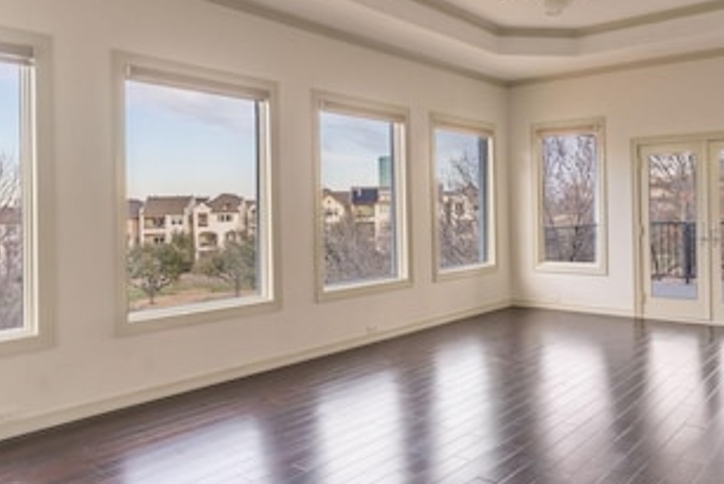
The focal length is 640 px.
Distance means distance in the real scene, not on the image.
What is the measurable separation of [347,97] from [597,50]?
2.79m

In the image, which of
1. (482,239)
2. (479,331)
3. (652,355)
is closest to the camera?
(652,355)

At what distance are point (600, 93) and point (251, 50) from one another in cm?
424

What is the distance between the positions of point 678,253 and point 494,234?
2313mm

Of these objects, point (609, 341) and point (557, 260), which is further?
point (557, 260)

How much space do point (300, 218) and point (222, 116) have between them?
1084 mm

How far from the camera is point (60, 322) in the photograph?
14.9 ft

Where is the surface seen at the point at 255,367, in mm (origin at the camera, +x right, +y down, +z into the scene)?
(-814, 1015, 5603)

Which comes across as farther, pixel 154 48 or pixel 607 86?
pixel 607 86

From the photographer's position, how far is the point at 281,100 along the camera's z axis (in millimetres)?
5720

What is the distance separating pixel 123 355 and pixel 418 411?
6.82 feet

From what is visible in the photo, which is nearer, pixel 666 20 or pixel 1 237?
pixel 1 237

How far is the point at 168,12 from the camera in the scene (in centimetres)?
499

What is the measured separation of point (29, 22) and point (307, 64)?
2205mm

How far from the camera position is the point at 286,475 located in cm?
349

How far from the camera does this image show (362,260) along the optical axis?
6.58 m

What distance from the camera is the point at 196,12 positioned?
515cm

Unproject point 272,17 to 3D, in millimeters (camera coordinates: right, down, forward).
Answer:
(-719, -1927, 5599)

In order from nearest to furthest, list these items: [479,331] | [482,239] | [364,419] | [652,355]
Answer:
[364,419], [652,355], [479,331], [482,239]

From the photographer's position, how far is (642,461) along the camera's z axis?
324 centimetres

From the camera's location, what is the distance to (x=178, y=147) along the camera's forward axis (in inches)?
206

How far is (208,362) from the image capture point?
5.30 metres

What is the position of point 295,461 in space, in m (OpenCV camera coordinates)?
(-0.32, 1.18, 3.66)
